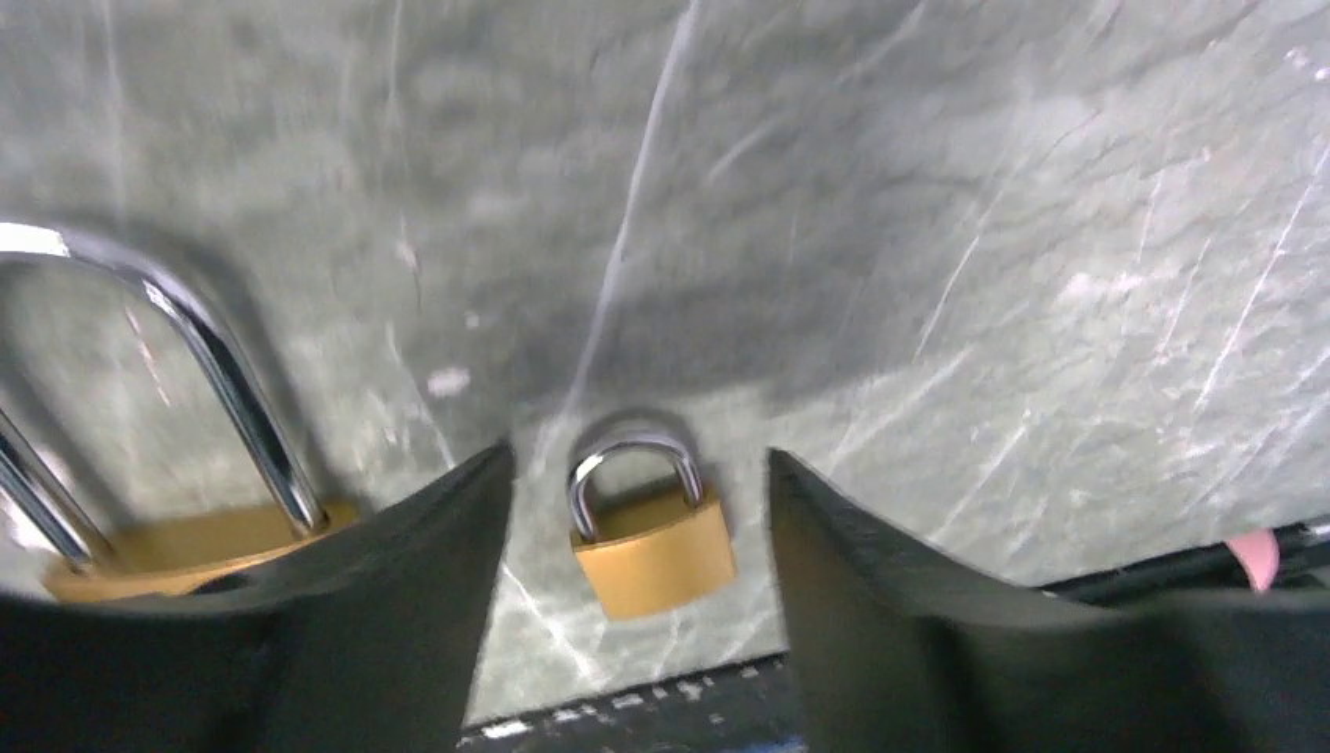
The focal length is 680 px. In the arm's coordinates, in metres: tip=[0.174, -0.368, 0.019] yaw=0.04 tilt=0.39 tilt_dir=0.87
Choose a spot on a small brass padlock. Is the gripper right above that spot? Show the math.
Small brass padlock: pixel (653, 549)
Spot straight below the gripper: (628, 439)
Error right in the picture ≈ 0.003 m
Error up in the picture ≈ -0.026 m
Picture right, in the arm's axes = (cos(yaw), sin(yaw)) = (cos(0.04), sin(0.04)) = (0.999, 0.040)
Picture up, in the arm's axes = (-sin(yaw), cos(yaw)) = (-0.040, 0.999)
Move = error right × picture right + error up × picture up = 0.003 × (0.999, 0.040) + (-0.026) × (-0.040, 0.999) = (0.004, -0.026) m
New position = tip + move = (0.174, -0.368) + (0.004, -0.026) = (0.178, -0.394) m
Length of the move = √(0.004² + (-0.026)²) = 0.026 m
Lined up (within 0.02 m)? 0.026 ≥ 0.02, so no
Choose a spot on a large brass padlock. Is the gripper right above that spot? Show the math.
Large brass padlock: pixel (159, 557)
Spot straight below the gripper: (628, 439)
Error right in the picture ≈ -0.096 m
Error up in the picture ≈ -0.005 m
Picture right, in the arm's axes = (cos(yaw), sin(yaw)) = (cos(0.04), sin(0.04)) = (0.999, 0.040)
Picture up, in the arm's axes = (-sin(yaw), cos(yaw)) = (-0.040, 0.999)
Move = error right × picture right + error up × picture up = -0.096 × (0.999, 0.040) + (-0.005) × (-0.040, 0.999) = (-0.096, -0.009) m
New position = tip + move = (0.174, -0.368) + (-0.096, -0.009) = (0.078, -0.377) m
Length of the move = √((-0.096)² + (-0.009)²) = 0.096 m
Lined up (within 0.02 m)? 0.096 ≥ 0.02, so no
